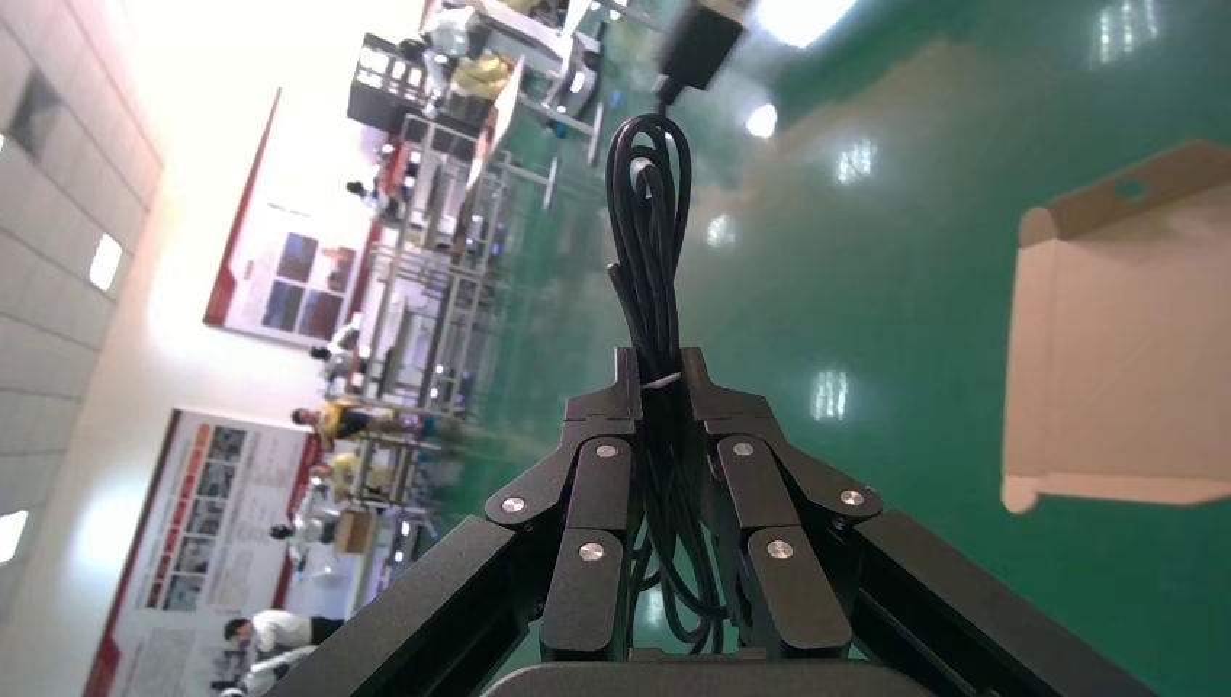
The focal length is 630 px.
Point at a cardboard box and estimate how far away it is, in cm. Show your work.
Location: (1117, 395)
Opposite edges: (1116, 174), (1116, 498)
Size in the image = 498 − 174 = 324 px
Physical size ≈ 24.6 cm
Depth = focal length × physical size ÷ size in the image = 630 × 24.6 ÷ 324 = 47.8 cm
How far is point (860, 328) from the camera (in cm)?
75.7
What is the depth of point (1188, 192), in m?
0.46
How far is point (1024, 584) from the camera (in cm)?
51.4
